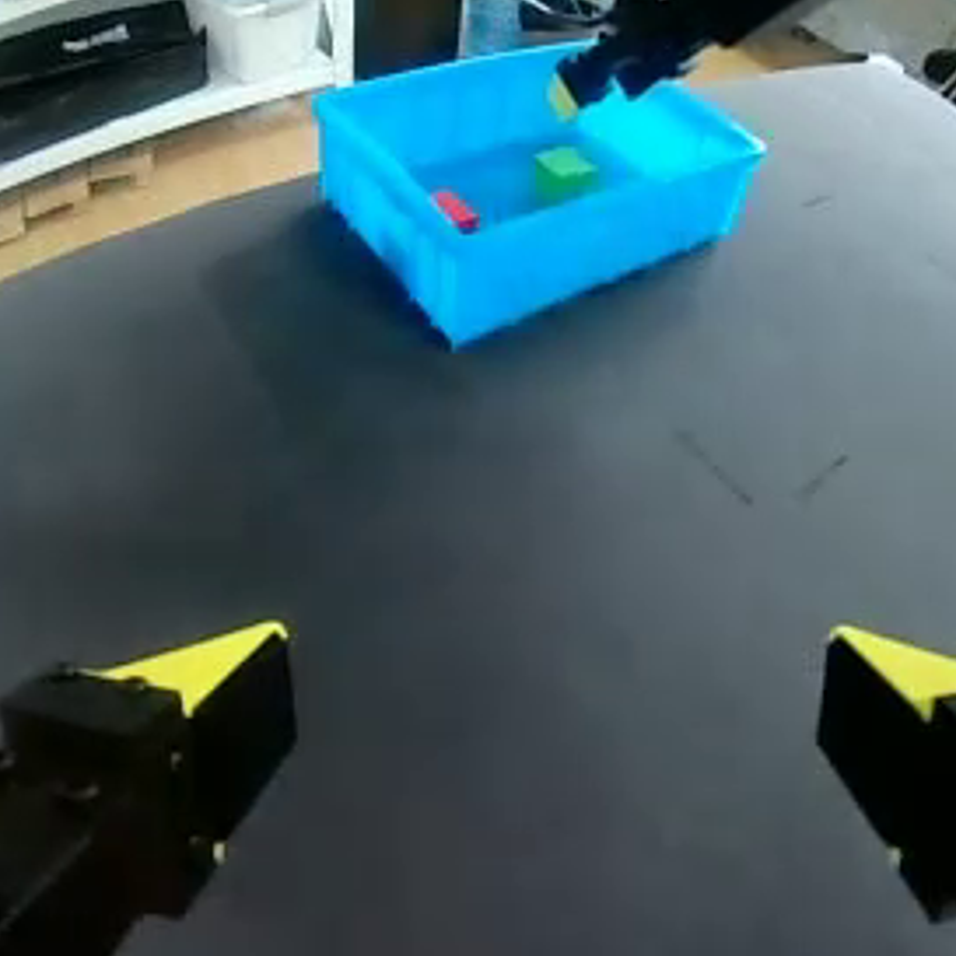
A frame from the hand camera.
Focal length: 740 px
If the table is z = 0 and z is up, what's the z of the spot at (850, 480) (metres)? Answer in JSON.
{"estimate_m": 0.000}
